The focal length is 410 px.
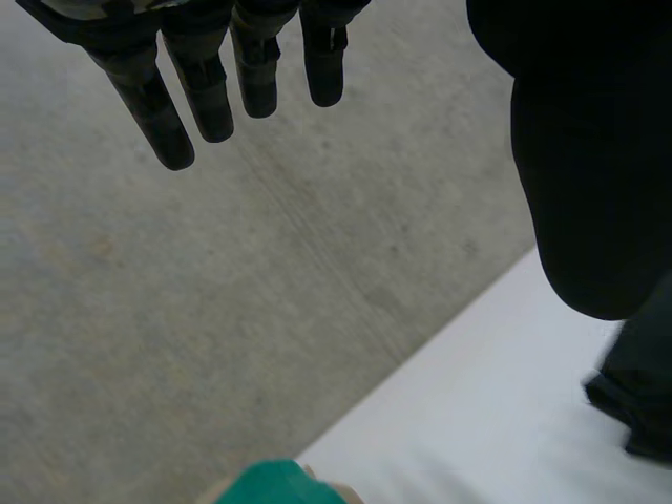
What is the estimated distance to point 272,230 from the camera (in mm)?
632

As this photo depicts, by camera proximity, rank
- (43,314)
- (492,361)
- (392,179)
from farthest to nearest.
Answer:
(392,179)
(43,314)
(492,361)

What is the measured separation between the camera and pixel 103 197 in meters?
0.584

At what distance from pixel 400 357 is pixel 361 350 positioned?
0.214ft

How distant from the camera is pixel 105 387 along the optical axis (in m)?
0.558

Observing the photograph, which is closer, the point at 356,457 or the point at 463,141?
the point at 356,457

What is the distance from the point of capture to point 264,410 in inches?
23.66

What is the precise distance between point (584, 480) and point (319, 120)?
1.895 feet

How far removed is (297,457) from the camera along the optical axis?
0.597 metres

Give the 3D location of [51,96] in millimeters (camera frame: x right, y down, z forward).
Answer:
(-407, -228, 583)

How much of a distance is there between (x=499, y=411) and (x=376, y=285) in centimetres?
31.1

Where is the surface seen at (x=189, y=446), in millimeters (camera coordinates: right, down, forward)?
(-207, 268, 574)

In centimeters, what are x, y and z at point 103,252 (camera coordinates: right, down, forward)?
(-32.9, -0.4, 57.6)

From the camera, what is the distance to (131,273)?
582 millimetres

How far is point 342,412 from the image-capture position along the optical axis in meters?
0.625

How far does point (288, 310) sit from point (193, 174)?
0.812 ft

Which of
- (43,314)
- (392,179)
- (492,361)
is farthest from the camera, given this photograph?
(392,179)

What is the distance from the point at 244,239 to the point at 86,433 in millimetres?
335

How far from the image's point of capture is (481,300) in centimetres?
66.6

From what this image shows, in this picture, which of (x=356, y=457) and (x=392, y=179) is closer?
(x=356, y=457)

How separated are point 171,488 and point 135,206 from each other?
1.308ft

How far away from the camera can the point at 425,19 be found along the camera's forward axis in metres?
0.735

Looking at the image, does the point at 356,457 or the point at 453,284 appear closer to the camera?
the point at 356,457
